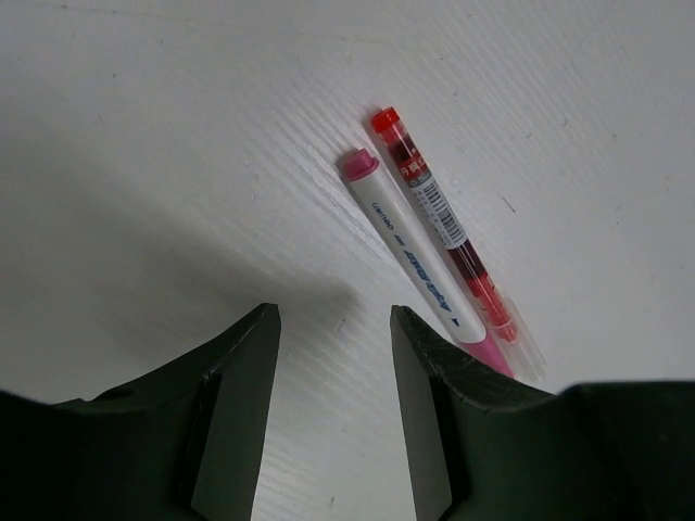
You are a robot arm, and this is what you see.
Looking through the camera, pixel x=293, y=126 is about 6 in away.
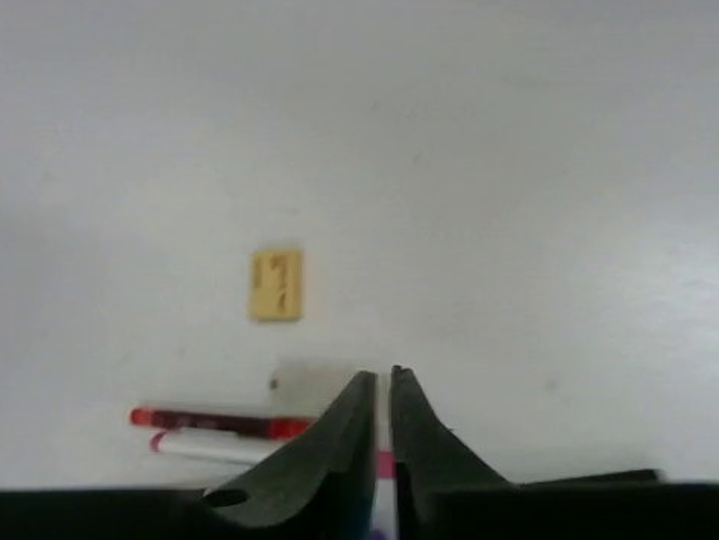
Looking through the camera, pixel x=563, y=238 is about 10 in away.
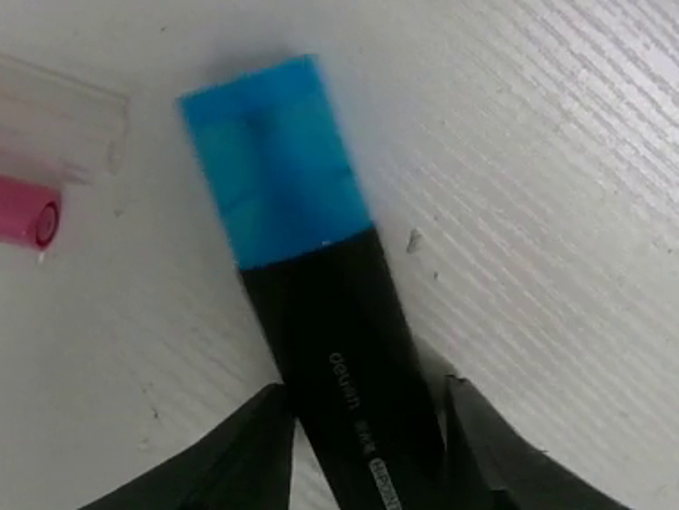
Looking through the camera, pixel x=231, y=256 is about 6 in away.
